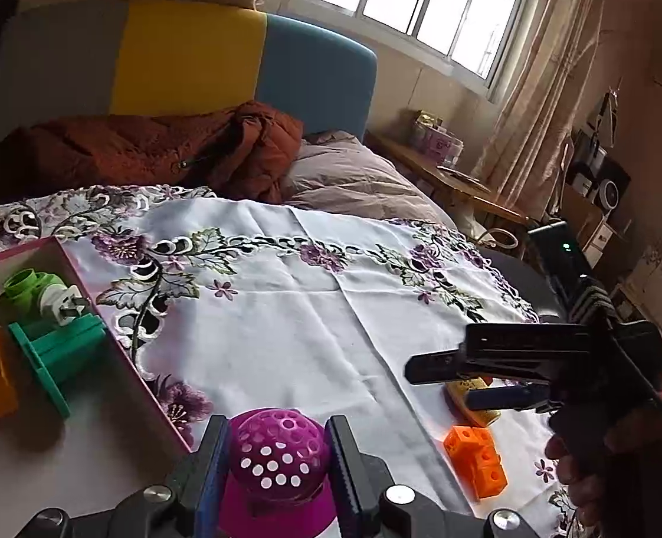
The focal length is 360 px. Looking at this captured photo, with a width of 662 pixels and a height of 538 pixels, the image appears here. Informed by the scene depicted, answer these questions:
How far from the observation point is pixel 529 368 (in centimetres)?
16.7

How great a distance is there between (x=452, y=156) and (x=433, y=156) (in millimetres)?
176

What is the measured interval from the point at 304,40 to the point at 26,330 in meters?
1.027

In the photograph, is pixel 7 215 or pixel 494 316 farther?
pixel 494 316

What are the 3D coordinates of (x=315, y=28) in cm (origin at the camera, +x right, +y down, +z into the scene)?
(-1.4, -73.7, 92.7)

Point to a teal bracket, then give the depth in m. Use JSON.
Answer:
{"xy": [61, 356], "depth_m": 0.168}

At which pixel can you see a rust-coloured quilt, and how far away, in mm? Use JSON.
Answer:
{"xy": [144, 153], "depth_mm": 636}

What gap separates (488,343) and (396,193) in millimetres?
643

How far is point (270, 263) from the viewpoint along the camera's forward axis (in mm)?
395

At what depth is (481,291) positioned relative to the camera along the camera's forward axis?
1.847 ft

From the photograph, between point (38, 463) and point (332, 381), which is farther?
point (332, 381)

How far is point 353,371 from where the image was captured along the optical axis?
30.4cm

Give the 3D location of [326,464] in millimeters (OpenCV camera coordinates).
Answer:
(0, 56, 94)

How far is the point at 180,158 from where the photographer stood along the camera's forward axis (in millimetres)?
634

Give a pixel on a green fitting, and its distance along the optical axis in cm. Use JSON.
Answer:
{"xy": [29, 294], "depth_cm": 17.8}

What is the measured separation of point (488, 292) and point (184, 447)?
1.775ft

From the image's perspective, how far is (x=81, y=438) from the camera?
0.528ft

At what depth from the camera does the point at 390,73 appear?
1335 millimetres

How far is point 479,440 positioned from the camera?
254 millimetres

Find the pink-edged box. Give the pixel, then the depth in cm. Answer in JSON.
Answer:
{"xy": [98, 438], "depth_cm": 16.6}

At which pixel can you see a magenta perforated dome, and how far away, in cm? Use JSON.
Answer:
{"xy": [279, 459], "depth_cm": 8.7}

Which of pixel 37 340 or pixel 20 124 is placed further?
pixel 20 124
